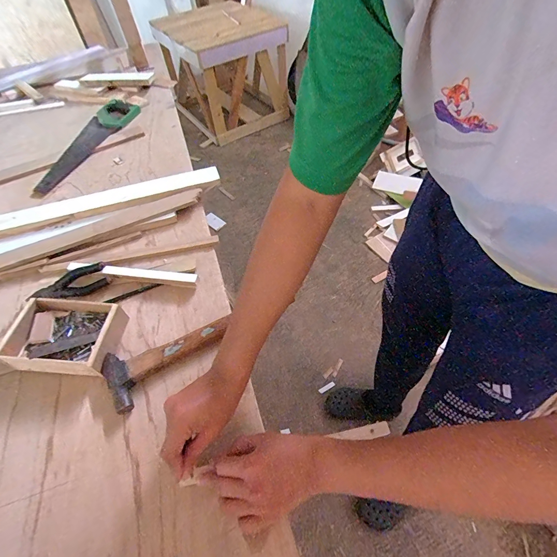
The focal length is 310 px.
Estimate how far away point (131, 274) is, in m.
0.556
